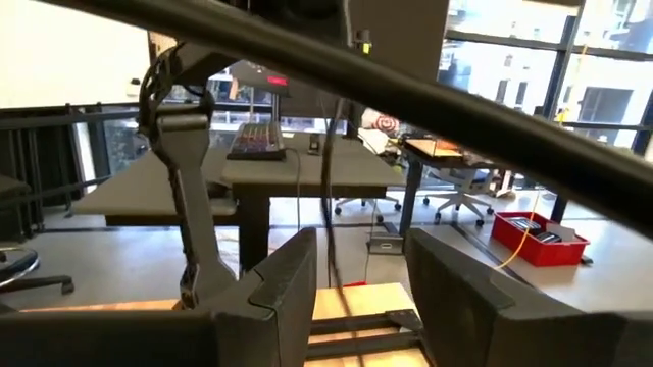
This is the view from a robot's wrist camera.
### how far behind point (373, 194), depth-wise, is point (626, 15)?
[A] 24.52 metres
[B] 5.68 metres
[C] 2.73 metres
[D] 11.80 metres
[C] 2.73 metres

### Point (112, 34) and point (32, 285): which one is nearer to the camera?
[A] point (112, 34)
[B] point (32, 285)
[B] point (32, 285)

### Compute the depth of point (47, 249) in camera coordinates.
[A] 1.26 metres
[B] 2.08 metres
[B] 2.08 metres

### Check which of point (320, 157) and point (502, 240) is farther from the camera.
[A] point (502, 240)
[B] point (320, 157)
[A] point (502, 240)

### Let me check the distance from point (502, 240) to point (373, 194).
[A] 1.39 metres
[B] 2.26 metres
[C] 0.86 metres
[B] 2.26 metres

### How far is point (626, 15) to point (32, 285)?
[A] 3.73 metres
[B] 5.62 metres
[B] 5.62 metres

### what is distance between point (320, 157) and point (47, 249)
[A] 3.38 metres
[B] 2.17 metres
[B] 2.17 metres

